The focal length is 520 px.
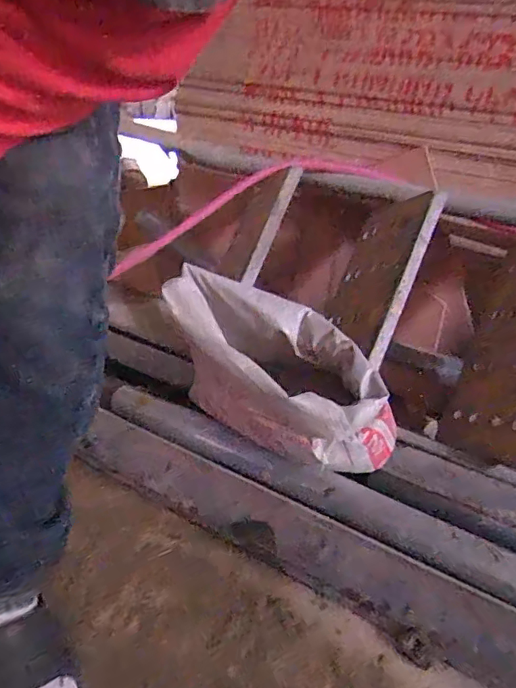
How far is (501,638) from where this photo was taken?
60.5 centimetres

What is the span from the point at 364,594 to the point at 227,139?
1168 mm

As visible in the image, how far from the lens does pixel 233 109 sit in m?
1.393

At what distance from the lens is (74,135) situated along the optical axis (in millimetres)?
348

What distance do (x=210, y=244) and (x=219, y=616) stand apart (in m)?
0.878

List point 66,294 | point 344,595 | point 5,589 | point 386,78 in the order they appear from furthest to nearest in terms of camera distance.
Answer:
point 386,78
point 344,595
point 5,589
point 66,294

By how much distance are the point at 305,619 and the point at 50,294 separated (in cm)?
51.6

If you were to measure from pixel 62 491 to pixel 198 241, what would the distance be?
0.841 m

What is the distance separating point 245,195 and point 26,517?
2.877 feet

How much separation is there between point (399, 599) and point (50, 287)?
570mm

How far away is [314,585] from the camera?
686 millimetres

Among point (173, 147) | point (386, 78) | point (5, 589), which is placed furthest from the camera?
point (173, 147)

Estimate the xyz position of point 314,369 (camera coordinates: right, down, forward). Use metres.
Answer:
(0.091, 0.042, 0.827)

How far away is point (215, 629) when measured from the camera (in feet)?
2.078

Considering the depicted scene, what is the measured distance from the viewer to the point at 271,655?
60.2cm

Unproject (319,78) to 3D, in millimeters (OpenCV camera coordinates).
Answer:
(143, -610, 1230)

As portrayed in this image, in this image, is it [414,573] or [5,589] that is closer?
[5,589]

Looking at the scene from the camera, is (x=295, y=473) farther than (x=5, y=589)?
Yes

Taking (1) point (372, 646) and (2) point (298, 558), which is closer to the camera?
(1) point (372, 646)

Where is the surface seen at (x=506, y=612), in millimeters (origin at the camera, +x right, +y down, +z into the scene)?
(311, 335, 621)

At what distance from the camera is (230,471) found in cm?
81.5

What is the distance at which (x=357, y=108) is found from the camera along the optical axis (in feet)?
3.867

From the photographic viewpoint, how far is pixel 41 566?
0.552 m
